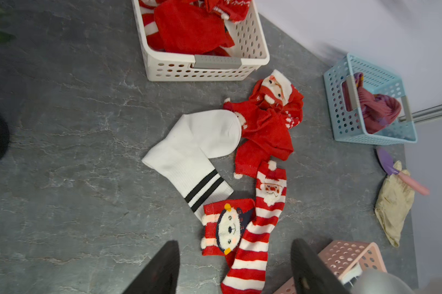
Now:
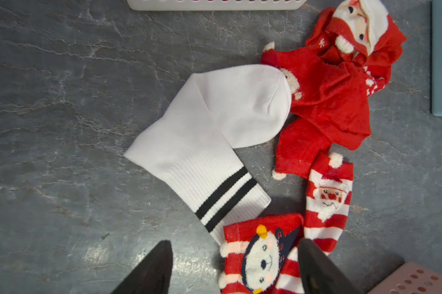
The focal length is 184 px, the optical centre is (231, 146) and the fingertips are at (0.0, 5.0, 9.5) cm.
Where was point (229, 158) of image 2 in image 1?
[205, 163]
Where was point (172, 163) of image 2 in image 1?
[170, 166]
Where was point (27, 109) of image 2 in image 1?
[85, 133]
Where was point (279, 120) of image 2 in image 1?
[235, 141]
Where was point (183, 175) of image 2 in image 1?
[177, 173]
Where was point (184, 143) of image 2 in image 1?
[178, 154]
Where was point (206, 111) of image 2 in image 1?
[191, 135]
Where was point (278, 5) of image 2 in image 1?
[231, 79]
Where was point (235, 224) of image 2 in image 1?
[210, 203]
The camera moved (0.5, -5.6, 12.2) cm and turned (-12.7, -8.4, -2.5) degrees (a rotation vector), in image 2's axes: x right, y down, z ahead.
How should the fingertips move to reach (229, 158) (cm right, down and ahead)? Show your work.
Match in image 1: (205, 163)
Lens distortion: small
Without the rotation = (205, 163) rotated by (12.7, 8.4, 2.5) degrees = (232, 121)
Parallax in y = 121 - 158 = -37 px
Pixels from centre = 121 - 146 = -25 px
Depth = (focal length * move down - pixels from centre * move ahead) / parallax = (184 * (-5.6) - (-25) * 12.2) / (-37) = (-1030.4 - (-305)) / (-37) = -725.4 / (-37) = 19.6 cm
Right of the camera ≈ -0.2 cm
Down from the camera ≈ 1.1 cm
Offset = (right, down, depth) - fingertips = (-0.2, 1.1, 19.6) - (0.0, 5.0, 9.5) = (-0.2, -3.9, 10.1) cm
If I closed now, would that point be between the fingertips? no
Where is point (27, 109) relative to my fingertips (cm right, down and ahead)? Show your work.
Match in image 1: (85, 133)
Lens distortion: small
Without the rotation = (85, 133) rotated by (12.7, 8.4, 2.5) degrees = (121, 88)
Parallax in x = 121 - 27 = 94 px
Pixels from centre = 121 - 231 = -110 px
Depth = (focal length * move right - pixels from centre * move ahead) / parallax = (184 * 0.5 - (-110) * 12.2) / 94 = (92 - (-1342)) / 94 = 1434 / 94 = 15.3 cm
Right of the camera ≈ -17.0 cm
Down from the camera ≈ -2.9 cm
Offset = (right, down, depth) - fingertips = (-17.0, -2.9, 15.3) - (0.0, 5.0, 9.5) = (-17.0, -7.9, 5.8) cm
If I closed now, would that point be between the fingertips? no
